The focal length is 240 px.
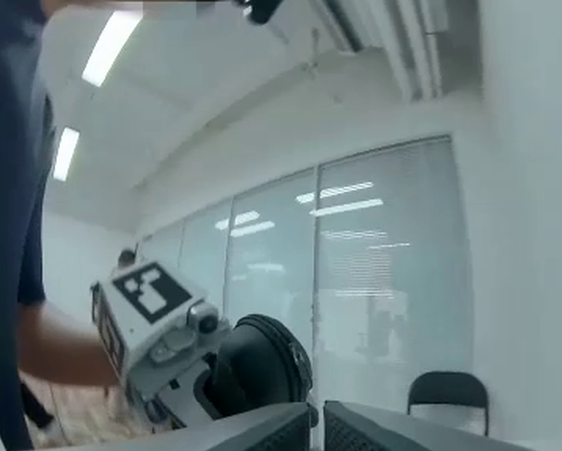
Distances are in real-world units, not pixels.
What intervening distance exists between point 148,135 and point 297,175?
258.1 cm

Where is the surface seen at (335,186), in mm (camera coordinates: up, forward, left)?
(336, 1979, -443)

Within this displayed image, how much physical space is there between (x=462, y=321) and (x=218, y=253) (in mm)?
2419

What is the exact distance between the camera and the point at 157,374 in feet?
0.501

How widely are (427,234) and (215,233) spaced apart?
2.268 m

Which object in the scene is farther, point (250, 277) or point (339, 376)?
point (250, 277)

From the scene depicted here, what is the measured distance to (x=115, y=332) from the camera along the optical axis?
155 mm

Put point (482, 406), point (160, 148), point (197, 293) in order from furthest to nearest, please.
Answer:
point (160, 148), point (482, 406), point (197, 293)

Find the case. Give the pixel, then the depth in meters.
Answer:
(264, 366), 0.130 meters

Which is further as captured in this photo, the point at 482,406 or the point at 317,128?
the point at 317,128

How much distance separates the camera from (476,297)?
104.1 cm

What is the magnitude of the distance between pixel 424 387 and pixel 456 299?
1.850ft

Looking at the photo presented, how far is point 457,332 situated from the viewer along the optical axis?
1.058 metres

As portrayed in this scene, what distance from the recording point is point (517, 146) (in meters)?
0.866

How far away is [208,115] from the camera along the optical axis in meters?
3.049

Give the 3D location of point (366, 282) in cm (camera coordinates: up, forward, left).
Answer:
(-38.0, 154.2, -59.4)

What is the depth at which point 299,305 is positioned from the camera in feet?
6.012

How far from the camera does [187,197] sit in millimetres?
3506
